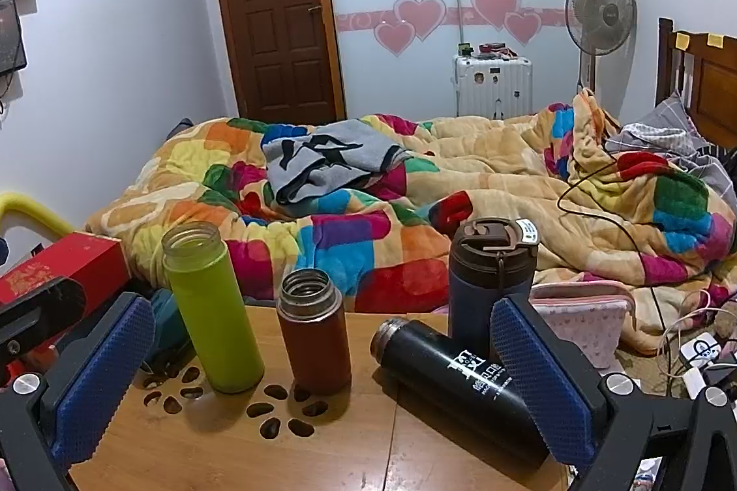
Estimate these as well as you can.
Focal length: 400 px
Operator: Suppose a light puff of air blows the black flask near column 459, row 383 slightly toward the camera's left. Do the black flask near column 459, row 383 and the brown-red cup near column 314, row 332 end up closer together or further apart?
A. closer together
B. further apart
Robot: A.
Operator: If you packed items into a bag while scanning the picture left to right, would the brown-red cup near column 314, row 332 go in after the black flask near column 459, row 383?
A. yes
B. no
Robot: B.
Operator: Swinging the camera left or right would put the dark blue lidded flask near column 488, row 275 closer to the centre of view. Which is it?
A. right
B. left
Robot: A.
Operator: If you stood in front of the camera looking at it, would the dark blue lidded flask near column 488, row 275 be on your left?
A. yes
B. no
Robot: A.
